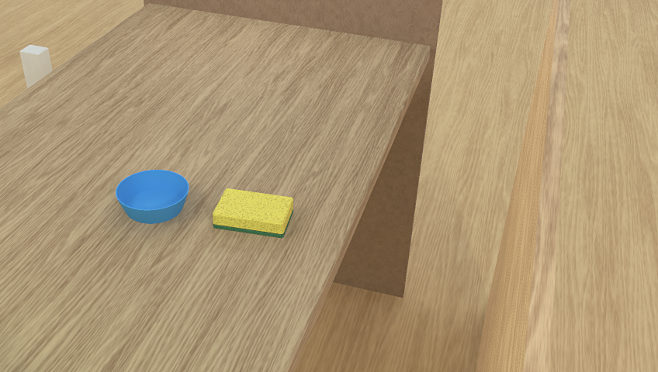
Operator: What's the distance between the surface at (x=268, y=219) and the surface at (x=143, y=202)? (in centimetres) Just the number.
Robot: 19.7
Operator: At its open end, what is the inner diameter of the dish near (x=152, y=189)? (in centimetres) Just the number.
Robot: 9.9
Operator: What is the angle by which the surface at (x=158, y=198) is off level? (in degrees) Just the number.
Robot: 0
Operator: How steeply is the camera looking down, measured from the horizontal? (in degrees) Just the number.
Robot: 34
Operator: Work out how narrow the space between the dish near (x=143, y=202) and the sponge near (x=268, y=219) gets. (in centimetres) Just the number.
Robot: 4.6
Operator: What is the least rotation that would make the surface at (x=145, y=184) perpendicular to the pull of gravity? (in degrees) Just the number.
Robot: 71
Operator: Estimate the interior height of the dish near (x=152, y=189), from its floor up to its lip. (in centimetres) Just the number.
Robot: 2.8
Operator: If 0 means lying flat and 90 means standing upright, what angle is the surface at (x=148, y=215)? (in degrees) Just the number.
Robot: 72
